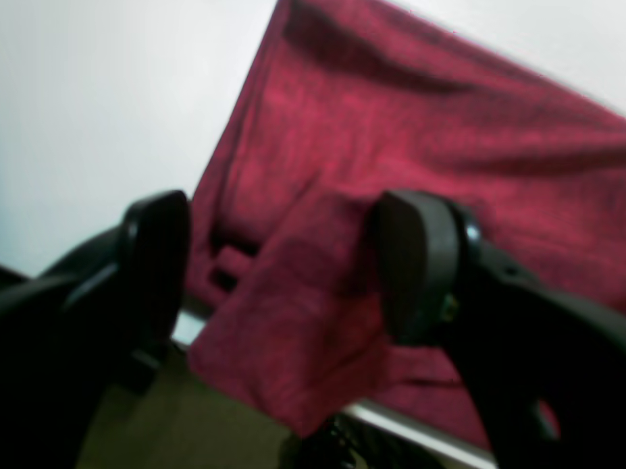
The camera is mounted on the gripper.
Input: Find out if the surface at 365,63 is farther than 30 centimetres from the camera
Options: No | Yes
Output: No
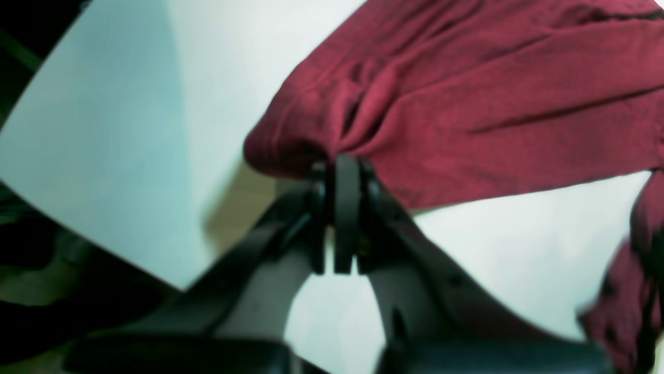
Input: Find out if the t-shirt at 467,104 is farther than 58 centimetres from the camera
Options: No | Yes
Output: No
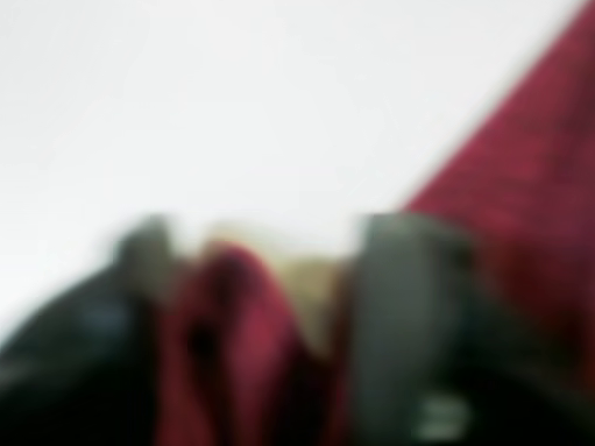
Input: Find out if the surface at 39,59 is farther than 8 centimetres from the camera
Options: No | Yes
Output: Yes
